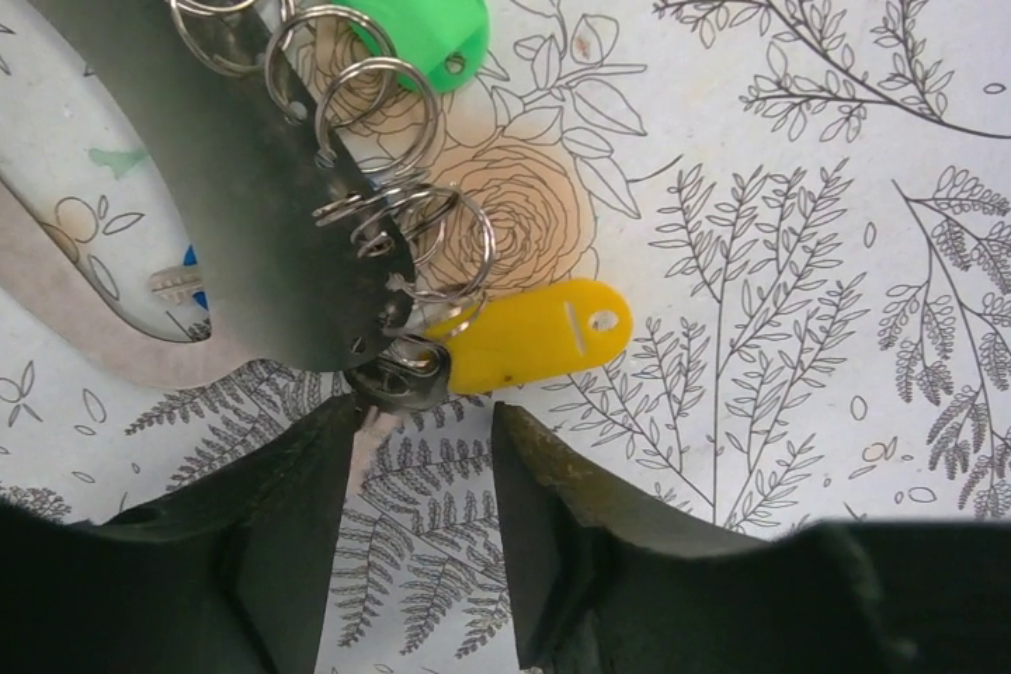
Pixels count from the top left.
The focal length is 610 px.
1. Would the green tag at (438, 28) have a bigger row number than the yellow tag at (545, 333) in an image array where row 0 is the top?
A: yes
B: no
B: no
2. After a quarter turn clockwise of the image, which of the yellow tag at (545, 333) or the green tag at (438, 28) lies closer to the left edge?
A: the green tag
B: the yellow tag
B: the yellow tag
